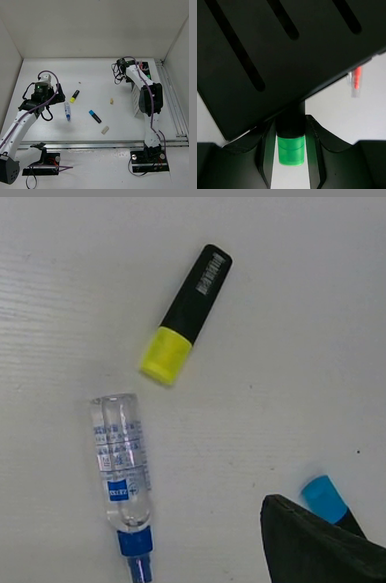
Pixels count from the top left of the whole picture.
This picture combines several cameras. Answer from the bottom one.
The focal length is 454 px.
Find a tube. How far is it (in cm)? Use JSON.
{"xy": [119, 455], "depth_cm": 28.8}
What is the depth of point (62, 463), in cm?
30.6
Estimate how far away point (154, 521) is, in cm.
32.3
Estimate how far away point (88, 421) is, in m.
0.310
